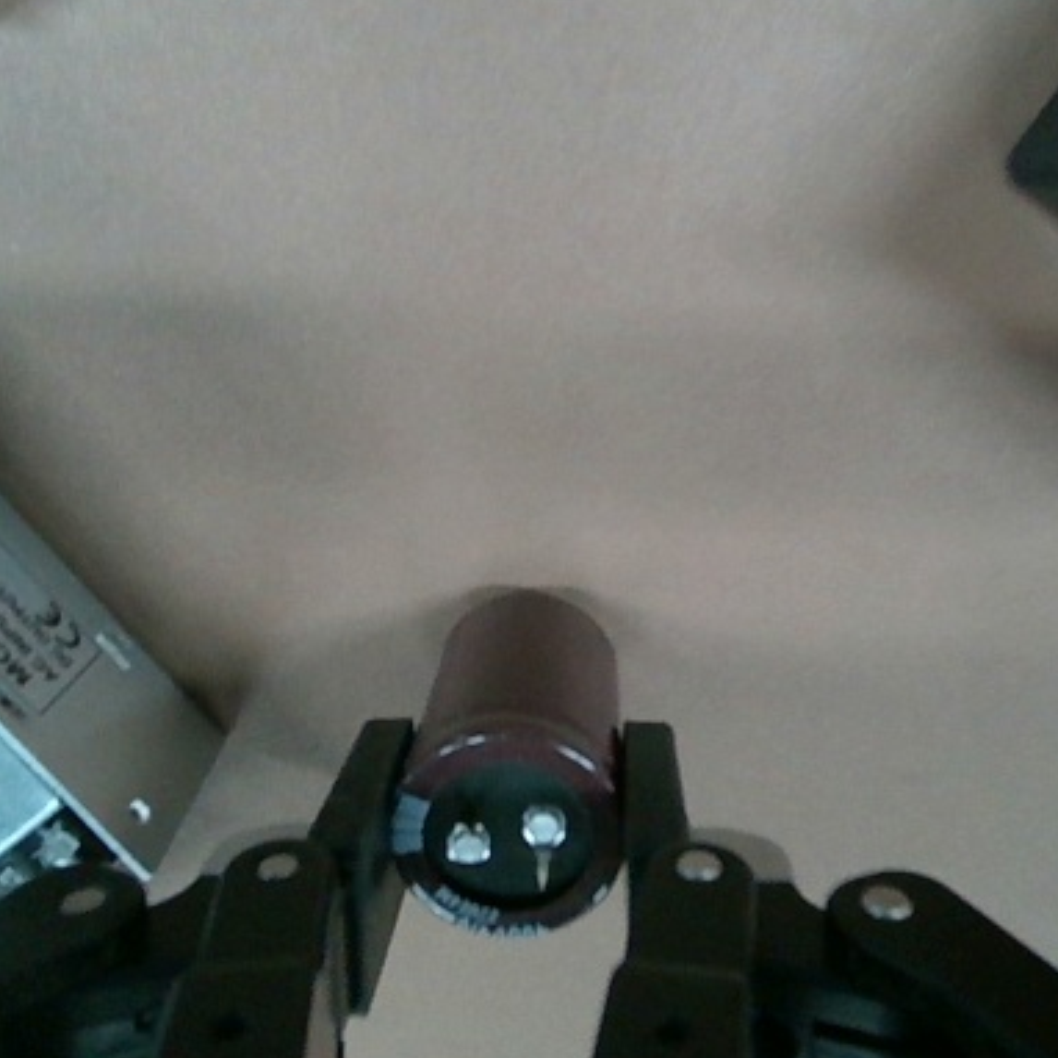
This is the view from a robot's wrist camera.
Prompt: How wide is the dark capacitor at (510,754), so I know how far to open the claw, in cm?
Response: 2.7

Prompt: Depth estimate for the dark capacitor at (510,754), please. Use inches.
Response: 5.2

